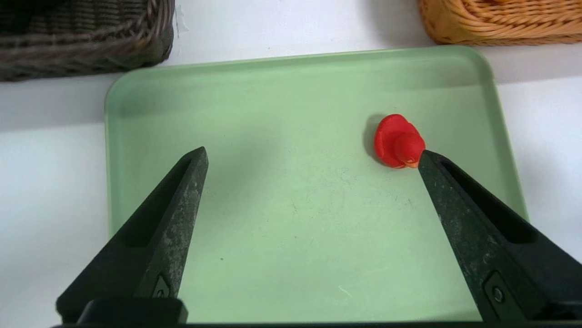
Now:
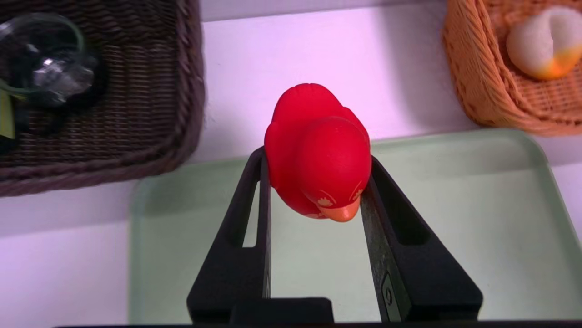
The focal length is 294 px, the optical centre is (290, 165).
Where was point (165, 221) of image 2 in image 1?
[140, 120]
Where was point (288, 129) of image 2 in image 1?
moved
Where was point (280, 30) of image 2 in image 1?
out of view
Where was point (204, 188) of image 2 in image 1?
[177, 91]
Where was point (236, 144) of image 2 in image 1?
[208, 52]
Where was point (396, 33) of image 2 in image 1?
out of view
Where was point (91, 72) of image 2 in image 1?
out of view
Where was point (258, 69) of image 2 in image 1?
out of view
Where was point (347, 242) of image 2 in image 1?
[310, 142]
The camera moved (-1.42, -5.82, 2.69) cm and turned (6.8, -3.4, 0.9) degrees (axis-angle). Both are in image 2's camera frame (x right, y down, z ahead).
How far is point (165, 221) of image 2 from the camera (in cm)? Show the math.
In image 1: (140, 120)
Lens distortion: small
Corrected for the turn = (140, 120) rotated by (-6.8, 3.4, -0.9) degrees = (162, 158)
Parallax in y = 158 - 221 = -63 px
Pixels from centre = 158 - 165 = -7 px
Depth = (focal length * move down - pixels from centre * move ahead) / parallax = (294 * (-5.82) - (-7) * 2.69) / (-63) = (-1711.08 - (-18.83)) / (-63) = -1692.25 / (-63) = 26.9 cm
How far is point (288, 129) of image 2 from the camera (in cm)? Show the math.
In image 1: it moved, so can't triangulate
Estimated depth ~ 11.4 cm
